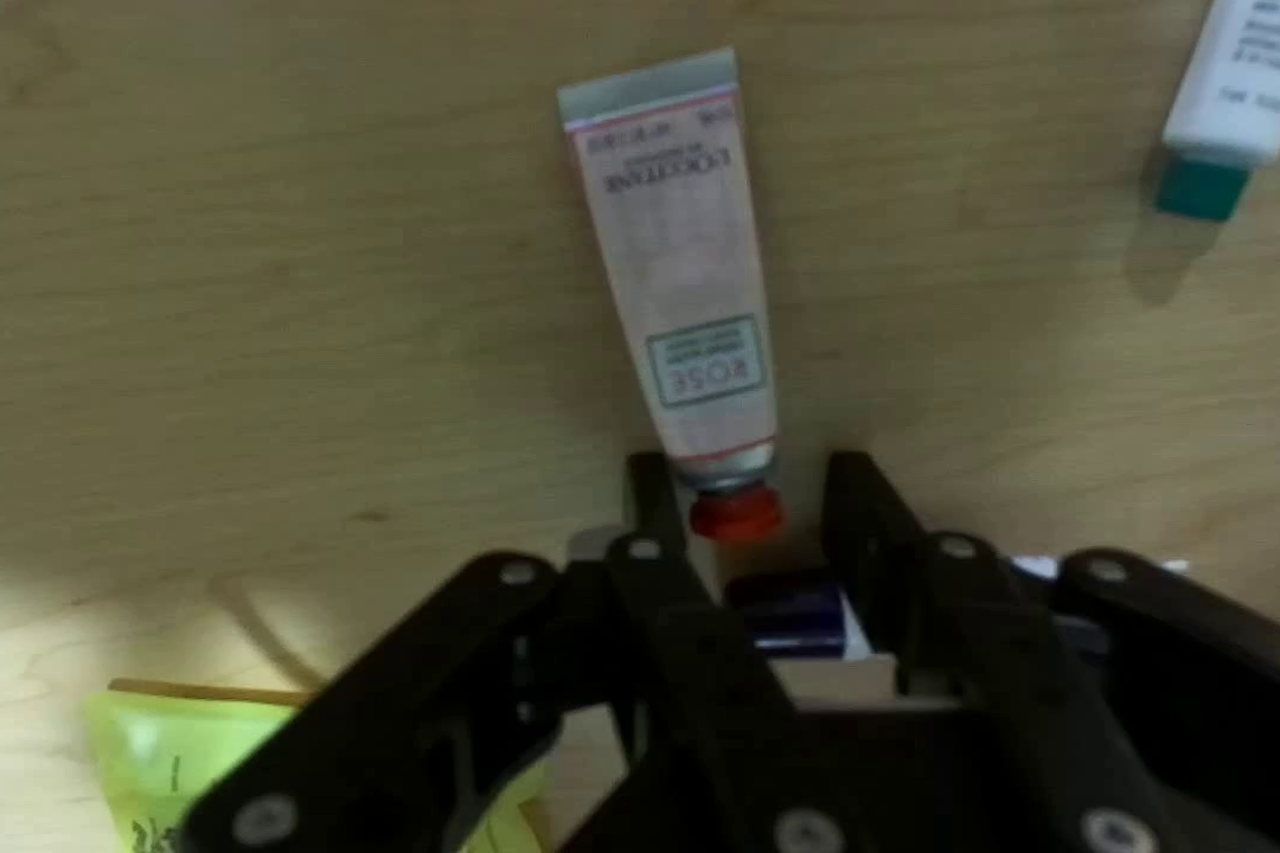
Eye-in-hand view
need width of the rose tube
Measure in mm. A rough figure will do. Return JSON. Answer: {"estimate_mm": 25}
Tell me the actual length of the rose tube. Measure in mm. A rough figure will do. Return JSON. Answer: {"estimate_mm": 87}
